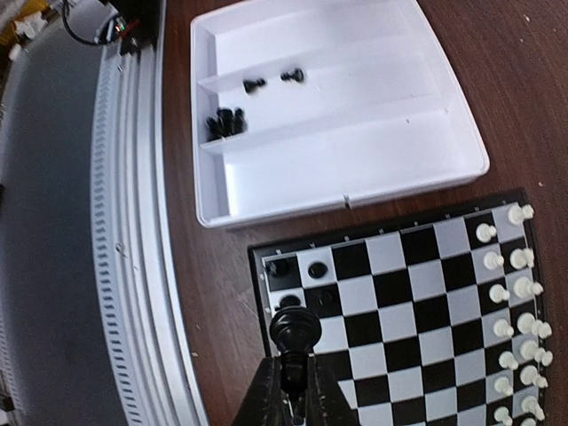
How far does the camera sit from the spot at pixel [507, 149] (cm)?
About 25.8 cm.
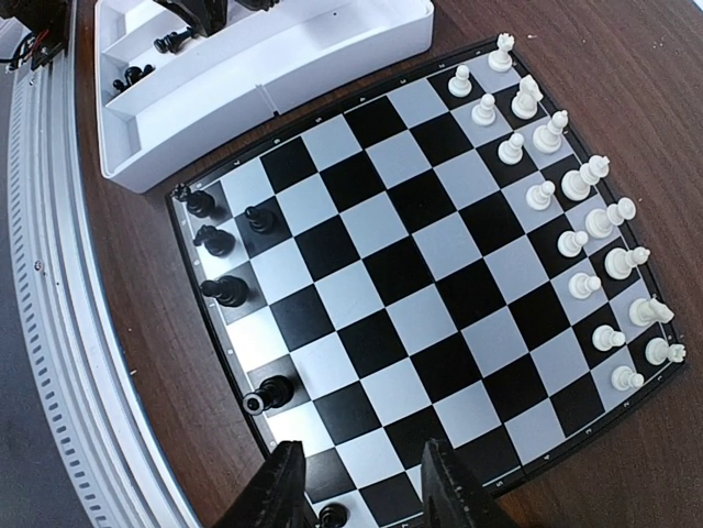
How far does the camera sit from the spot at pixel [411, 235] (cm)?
About 21.8 cm.
